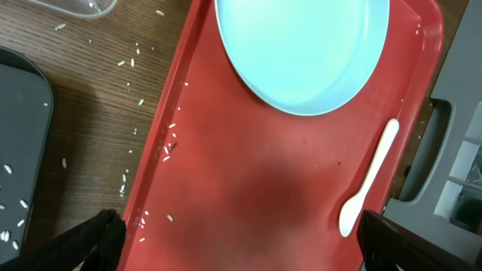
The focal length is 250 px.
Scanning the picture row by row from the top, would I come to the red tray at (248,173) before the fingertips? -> Yes.
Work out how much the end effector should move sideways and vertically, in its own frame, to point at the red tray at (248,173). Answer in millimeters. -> Aligning the claw with the red tray at (248,173) in the end effector's frame takes 8 mm to the right and 63 mm down.
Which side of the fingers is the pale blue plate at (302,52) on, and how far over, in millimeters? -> Around 58 mm to the right.
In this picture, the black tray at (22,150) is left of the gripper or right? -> I'm going with left.
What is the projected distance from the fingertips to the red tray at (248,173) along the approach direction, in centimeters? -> Approx. 12.4 cm.
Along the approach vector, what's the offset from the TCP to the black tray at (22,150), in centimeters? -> About 6.7 cm, forward only.
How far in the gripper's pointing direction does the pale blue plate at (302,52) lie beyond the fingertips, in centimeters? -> The pale blue plate at (302,52) is 17.1 cm ahead.
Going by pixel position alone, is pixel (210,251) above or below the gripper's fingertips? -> In the picture, pixel (210,251) is below the gripper's fingertips.
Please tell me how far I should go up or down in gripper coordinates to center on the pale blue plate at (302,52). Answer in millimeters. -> For the arm to point straight at the pale blue plate at (302,52), its up/down shift in the gripper frame is 42 mm up.
